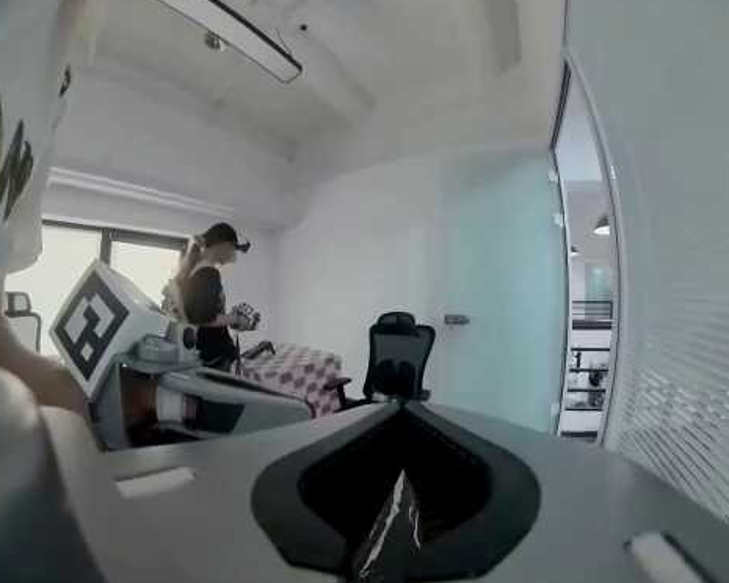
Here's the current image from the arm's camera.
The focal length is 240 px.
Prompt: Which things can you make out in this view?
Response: There is a standing person in a dark top, an office chair, a table with a checkered cloth, a black and white marker, a gripper, a glass door, windows and a ceiling light.

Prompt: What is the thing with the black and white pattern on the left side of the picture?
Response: A white block with a square black marker

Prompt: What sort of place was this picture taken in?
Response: It looks like an indoor office room with white walls and a frosted glass door.

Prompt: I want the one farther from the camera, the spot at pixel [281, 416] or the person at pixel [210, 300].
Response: the person at pixel [210, 300]

